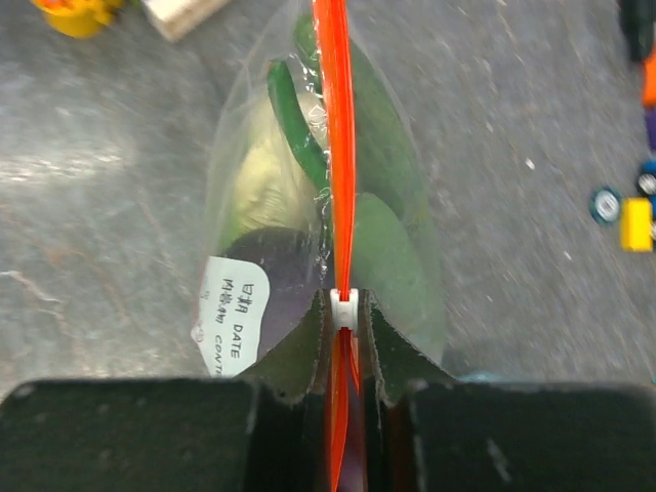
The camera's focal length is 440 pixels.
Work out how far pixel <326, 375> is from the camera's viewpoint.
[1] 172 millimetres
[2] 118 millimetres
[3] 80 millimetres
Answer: 3
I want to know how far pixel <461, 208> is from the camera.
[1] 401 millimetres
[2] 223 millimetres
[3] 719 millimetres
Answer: 1
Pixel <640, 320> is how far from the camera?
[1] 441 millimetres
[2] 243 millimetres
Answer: 1
